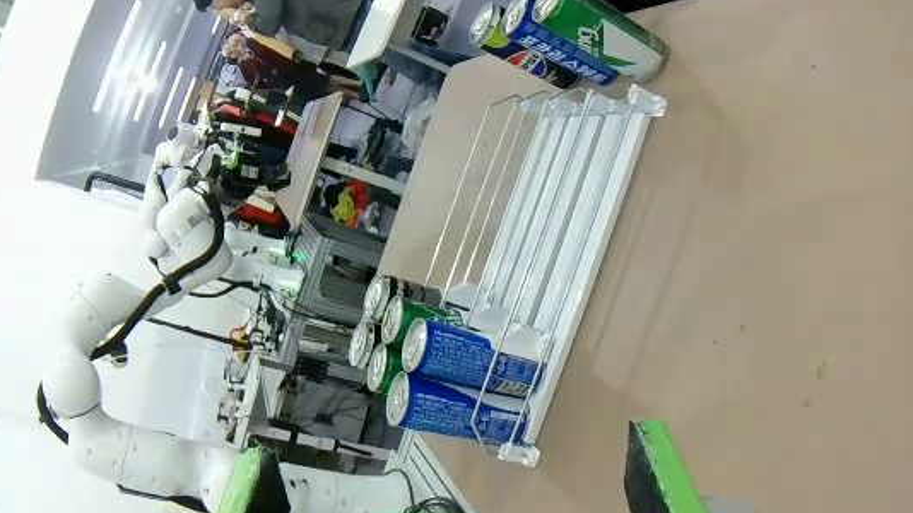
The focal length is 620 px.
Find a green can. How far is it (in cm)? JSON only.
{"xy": [383, 368], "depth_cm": 62.4}
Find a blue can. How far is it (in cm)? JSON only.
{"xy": [520, 31], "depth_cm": 60.7}
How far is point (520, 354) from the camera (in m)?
0.598
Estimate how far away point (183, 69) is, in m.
5.936
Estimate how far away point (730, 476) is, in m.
0.390
